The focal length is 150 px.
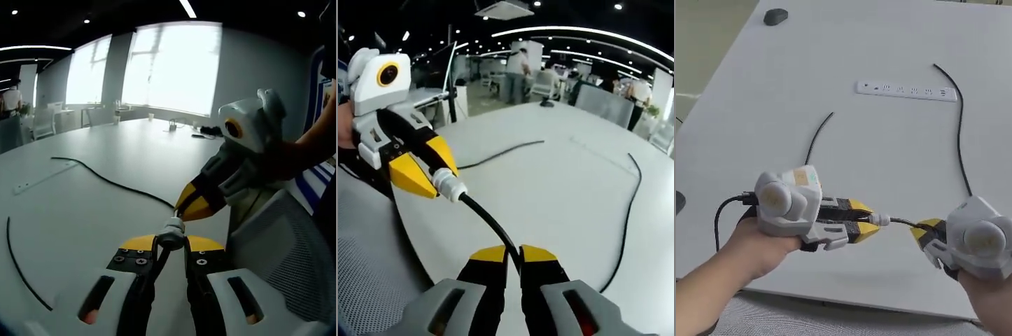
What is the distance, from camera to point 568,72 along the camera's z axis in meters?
2.723

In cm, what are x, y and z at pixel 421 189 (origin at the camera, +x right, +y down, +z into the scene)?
(-7.4, 1.8, 11.4)

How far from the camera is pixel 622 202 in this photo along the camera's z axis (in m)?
0.281

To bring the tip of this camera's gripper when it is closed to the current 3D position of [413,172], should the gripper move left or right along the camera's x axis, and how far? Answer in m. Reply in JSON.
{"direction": "left", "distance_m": 0.087}

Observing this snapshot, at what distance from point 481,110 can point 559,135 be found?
276.8 cm

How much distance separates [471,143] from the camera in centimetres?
48.3

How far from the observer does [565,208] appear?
0.915 feet

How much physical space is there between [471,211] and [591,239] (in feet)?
0.780

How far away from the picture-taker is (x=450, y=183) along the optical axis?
0.120 meters

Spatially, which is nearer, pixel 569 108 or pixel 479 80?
pixel 569 108

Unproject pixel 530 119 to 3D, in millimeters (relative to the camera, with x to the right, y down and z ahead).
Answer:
(118, -234, 679)

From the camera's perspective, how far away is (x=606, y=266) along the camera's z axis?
0.559 feet

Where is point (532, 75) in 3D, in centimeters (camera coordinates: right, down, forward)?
(55.6, -201.4, 272.2)

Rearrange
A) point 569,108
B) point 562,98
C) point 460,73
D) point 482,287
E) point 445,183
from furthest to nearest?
1. point 460,73
2. point 562,98
3. point 569,108
4. point 445,183
5. point 482,287

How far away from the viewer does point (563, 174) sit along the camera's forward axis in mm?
365

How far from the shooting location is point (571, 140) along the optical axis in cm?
52.2

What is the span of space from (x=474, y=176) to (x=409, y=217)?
0.604ft

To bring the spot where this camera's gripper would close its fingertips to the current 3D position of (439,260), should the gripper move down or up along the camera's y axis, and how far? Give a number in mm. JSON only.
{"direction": "down", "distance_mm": 83}

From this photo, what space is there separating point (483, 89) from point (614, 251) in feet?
16.068

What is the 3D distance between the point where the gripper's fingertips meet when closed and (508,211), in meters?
0.153

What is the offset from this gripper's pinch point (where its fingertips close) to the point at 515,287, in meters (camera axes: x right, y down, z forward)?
(0.007, 0.106, 0.039)

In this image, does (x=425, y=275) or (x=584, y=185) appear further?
(x=584, y=185)

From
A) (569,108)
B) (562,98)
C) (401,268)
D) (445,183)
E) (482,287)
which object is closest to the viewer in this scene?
(482,287)

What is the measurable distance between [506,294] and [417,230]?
0.644 feet

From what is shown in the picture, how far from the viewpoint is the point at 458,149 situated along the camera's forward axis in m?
0.452

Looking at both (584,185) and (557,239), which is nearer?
(557,239)

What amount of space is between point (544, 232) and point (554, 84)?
10.043 ft
